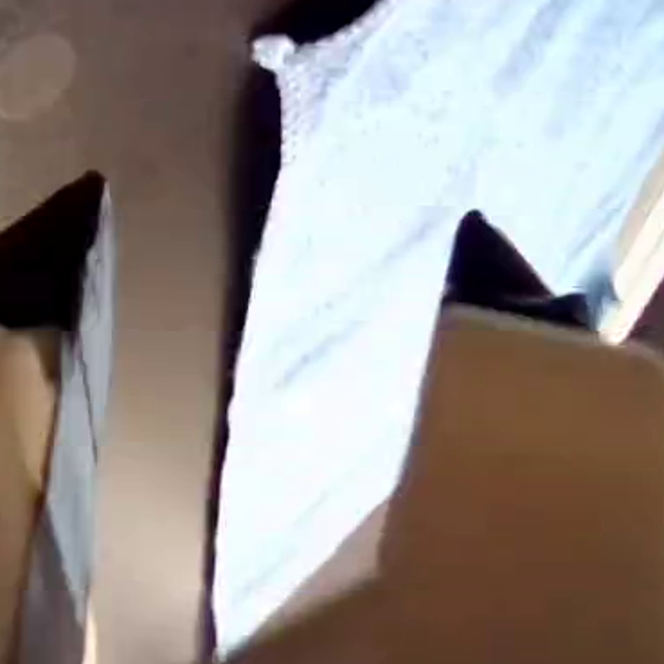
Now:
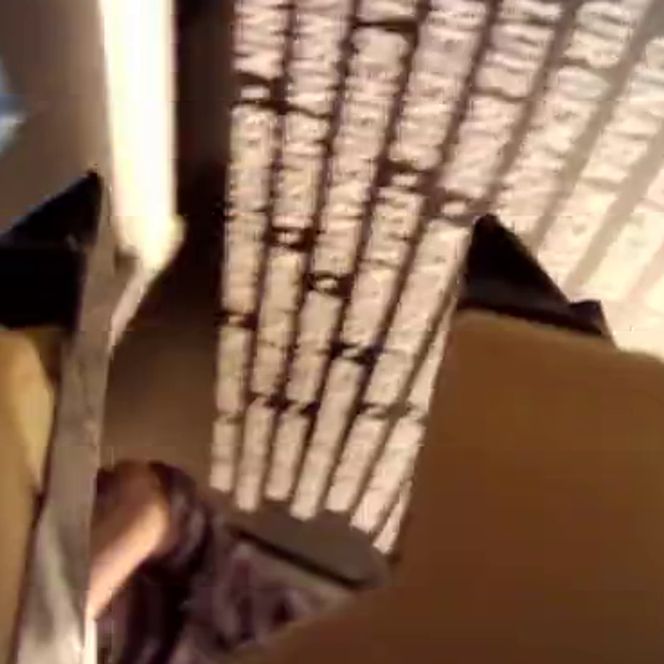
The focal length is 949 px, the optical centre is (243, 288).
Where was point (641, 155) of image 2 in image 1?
out of view
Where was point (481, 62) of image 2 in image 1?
out of view
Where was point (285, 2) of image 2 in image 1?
out of view
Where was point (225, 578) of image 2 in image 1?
out of view
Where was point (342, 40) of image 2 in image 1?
out of view
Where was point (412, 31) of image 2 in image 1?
out of view
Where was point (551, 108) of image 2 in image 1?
out of view
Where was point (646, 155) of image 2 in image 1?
out of view
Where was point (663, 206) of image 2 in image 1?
out of view
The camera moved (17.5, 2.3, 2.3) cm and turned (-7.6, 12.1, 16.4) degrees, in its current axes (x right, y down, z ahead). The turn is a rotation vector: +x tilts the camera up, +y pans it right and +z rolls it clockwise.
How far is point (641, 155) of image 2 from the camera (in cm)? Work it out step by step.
Match in image 1: out of view, so can't triangulate
Estimated depth ≈ 64.3 cm
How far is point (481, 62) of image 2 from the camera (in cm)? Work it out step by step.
Match in image 1: out of view, so can't triangulate
Estimated depth ≈ 63.7 cm
